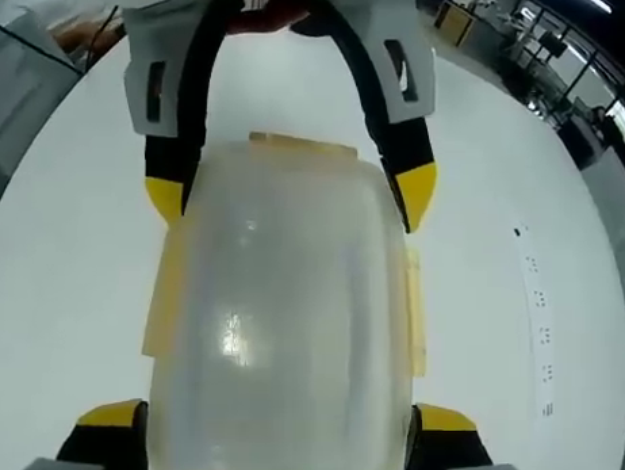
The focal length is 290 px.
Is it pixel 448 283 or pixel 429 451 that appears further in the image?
pixel 448 283

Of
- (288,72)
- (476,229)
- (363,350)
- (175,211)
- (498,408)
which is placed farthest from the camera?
(288,72)

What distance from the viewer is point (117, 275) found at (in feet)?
0.539

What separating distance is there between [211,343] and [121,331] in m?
0.070

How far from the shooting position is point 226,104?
0.272 metres

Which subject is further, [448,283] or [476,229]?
[476,229]

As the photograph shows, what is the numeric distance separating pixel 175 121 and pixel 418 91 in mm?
98

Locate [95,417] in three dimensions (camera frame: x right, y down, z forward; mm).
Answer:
(-72, 61, 60)

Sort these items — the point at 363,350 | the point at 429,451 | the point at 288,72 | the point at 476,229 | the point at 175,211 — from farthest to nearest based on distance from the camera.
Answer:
the point at 288,72
the point at 476,229
the point at 363,350
the point at 175,211
the point at 429,451

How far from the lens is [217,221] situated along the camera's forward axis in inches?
6.84

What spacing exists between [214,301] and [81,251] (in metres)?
0.122

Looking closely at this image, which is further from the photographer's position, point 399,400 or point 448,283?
point 448,283

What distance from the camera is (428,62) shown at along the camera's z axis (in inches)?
3.49

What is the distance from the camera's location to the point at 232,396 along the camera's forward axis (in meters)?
0.129

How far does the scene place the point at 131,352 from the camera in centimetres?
14.3

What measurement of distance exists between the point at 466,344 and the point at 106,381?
0.890 ft

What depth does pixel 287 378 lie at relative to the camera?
141mm

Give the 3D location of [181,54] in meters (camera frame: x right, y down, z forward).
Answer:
(-0.045, -0.070, 0.084)

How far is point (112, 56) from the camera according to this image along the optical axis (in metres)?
0.309

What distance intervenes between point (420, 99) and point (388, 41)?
2.6 cm

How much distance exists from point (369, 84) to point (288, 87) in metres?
0.244

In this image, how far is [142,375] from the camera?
5.44 inches

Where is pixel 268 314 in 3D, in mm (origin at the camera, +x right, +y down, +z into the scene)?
(-25, 45, 156)
